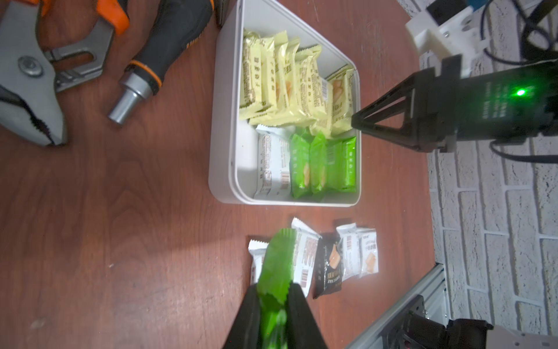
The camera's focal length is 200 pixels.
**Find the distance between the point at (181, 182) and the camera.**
Maybe 18.3 cm.

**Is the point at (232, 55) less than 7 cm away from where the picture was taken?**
no

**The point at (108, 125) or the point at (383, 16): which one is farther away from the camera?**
I'd go with the point at (383, 16).

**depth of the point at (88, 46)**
That's 14.1 cm.

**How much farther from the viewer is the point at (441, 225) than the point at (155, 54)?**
I'd say 47.2 cm.

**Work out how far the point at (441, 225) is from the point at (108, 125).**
Straight line: 83.8 cm.

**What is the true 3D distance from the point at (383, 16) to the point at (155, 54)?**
56.5 cm

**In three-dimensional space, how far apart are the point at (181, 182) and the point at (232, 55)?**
Estimated: 11.6 cm.

